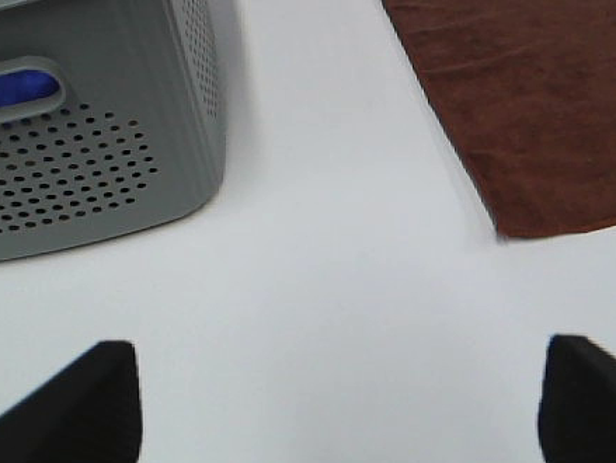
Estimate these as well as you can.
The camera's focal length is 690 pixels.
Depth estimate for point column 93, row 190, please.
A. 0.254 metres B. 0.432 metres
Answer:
B
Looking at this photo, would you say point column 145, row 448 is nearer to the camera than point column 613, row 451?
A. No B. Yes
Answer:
A
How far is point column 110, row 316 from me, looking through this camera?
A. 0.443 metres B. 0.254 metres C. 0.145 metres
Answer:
A
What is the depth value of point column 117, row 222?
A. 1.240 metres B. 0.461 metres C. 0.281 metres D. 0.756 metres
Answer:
B
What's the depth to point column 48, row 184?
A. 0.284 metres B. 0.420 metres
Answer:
B
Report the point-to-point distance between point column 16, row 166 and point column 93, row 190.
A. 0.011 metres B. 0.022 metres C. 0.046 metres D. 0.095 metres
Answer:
C
